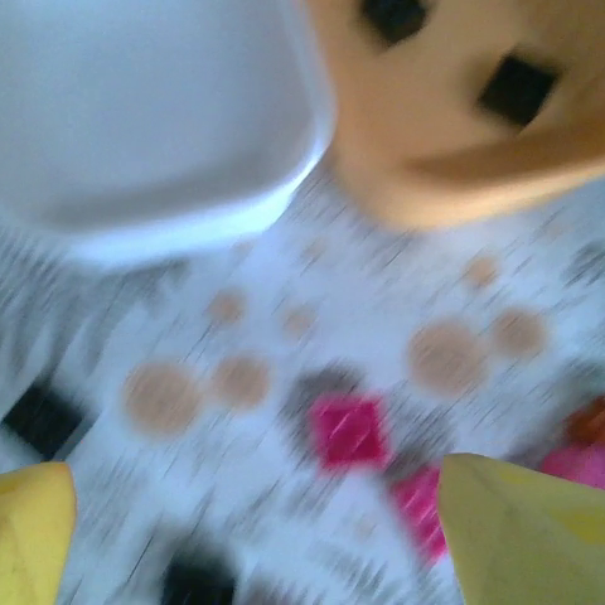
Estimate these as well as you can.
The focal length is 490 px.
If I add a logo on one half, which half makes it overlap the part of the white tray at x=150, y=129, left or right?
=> Left
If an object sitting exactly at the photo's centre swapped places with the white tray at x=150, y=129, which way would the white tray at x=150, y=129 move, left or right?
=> Right
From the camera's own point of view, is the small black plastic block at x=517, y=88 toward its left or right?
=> Right
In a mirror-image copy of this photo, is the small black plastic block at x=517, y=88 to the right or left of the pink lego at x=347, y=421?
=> Left
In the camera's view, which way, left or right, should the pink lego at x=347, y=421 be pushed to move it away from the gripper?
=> Right
